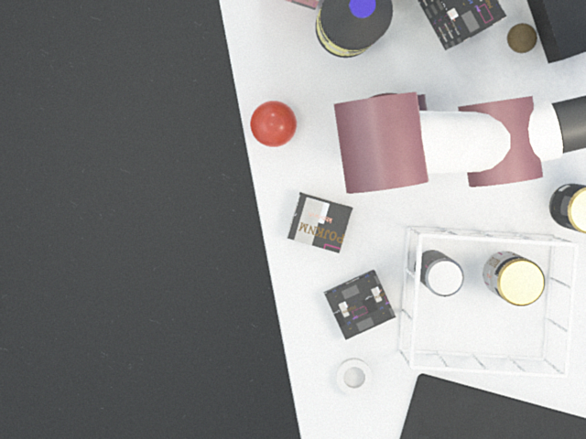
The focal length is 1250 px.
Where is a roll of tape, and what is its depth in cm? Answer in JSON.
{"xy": [361, 386], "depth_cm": 180.5}
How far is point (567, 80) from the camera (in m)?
1.802
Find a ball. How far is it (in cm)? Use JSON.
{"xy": [273, 123], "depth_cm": 173.0}
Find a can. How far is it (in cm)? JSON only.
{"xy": [514, 278], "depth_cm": 169.6}
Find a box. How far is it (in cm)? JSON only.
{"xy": [320, 222], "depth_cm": 178.0}
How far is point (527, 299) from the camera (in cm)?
169.8
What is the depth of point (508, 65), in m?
1.799
